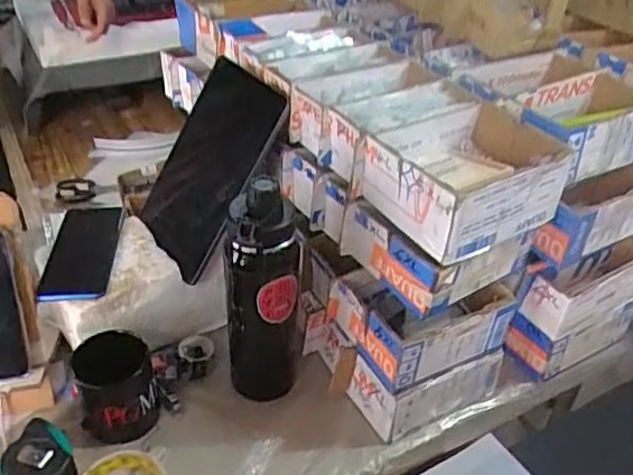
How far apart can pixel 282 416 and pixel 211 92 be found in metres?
0.44

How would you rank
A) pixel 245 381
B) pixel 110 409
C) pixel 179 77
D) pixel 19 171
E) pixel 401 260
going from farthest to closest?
pixel 19 171 → pixel 179 77 → pixel 245 381 → pixel 110 409 → pixel 401 260

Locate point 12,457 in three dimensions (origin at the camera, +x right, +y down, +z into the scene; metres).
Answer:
(-0.315, 0.228, 0.660)

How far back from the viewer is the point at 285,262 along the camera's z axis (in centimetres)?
66.2

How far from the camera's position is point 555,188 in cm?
63.3

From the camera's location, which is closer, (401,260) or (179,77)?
(401,260)

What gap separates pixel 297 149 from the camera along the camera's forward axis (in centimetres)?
76.3

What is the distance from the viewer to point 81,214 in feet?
2.93

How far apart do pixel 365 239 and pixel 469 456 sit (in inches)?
9.68

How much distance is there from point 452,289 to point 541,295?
6.41 inches

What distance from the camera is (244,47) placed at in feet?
2.67

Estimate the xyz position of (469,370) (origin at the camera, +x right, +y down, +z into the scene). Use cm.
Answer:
(17.8, 15.4, 73.9)

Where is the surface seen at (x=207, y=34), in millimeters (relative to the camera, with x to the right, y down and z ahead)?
(-161, -302, 945)

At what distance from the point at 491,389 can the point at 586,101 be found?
1.231 feet

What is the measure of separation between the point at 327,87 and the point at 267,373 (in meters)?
0.36

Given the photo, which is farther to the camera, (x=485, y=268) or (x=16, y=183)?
(x=16, y=183)

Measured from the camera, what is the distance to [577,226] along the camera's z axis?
684 mm

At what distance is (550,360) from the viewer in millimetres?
789

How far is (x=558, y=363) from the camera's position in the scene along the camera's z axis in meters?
0.80

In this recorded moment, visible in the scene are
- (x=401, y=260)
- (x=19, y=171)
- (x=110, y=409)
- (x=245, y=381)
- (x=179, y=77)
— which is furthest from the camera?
(x=19, y=171)

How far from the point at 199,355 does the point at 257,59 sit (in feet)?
1.24

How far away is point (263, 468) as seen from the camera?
2.292 feet

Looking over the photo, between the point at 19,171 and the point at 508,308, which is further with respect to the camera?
the point at 19,171
